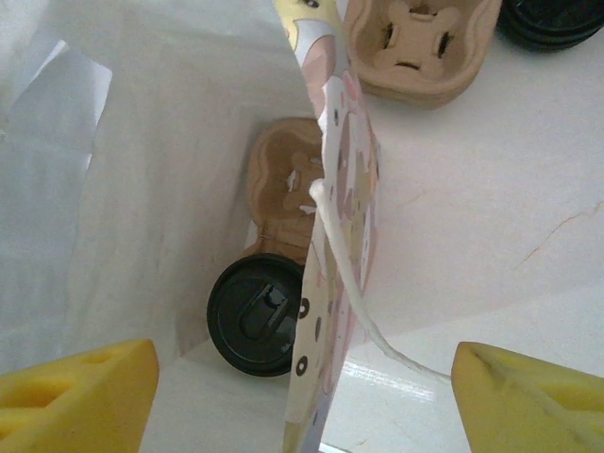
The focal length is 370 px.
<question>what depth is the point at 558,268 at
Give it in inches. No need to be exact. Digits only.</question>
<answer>12</answer>
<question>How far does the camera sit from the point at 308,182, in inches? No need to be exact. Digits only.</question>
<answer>14</answer>
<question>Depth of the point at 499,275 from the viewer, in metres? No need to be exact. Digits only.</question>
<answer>0.33</answer>
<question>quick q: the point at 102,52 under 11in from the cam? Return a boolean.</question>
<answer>True</answer>
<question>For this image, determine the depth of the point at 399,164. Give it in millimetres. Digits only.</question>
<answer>348</answer>
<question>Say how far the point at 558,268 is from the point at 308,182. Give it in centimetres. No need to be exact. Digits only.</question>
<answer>23</answer>
